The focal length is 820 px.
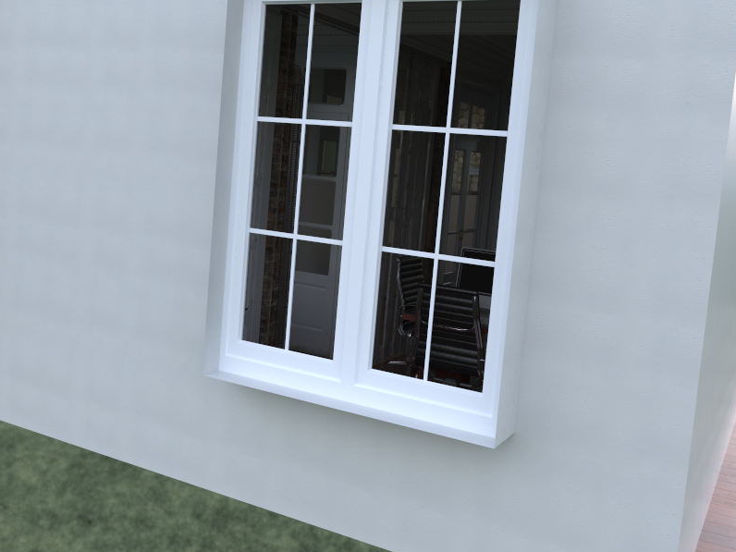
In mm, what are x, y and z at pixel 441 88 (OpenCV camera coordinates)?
(700, -1787, 7718)

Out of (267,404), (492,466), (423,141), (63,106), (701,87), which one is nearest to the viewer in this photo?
(701,87)

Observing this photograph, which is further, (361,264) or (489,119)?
(489,119)

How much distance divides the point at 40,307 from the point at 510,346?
299cm

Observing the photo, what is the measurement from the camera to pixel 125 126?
4483 mm

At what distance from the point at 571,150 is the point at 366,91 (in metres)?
0.94

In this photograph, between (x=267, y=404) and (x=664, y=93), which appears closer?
(x=664, y=93)

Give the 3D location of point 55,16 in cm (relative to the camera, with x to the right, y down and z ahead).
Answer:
(-182, -151, 467)

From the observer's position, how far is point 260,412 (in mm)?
4209

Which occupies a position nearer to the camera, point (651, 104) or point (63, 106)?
point (651, 104)

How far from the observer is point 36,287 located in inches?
194

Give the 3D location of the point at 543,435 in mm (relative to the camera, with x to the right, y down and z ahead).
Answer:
(741, 675, 3520)

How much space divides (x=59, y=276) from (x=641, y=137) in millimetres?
3357

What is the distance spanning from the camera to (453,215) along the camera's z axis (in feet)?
27.9

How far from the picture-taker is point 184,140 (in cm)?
430

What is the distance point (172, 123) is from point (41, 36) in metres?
1.15

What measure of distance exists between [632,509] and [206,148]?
8.65 feet

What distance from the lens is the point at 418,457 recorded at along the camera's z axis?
381cm

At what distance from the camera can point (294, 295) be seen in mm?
7511

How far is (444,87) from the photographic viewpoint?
7.70 metres

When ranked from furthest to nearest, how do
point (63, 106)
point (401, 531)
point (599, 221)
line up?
1. point (63, 106)
2. point (401, 531)
3. point (599, 221)

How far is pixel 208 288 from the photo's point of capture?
3.97m

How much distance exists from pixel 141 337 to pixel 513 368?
216 cm
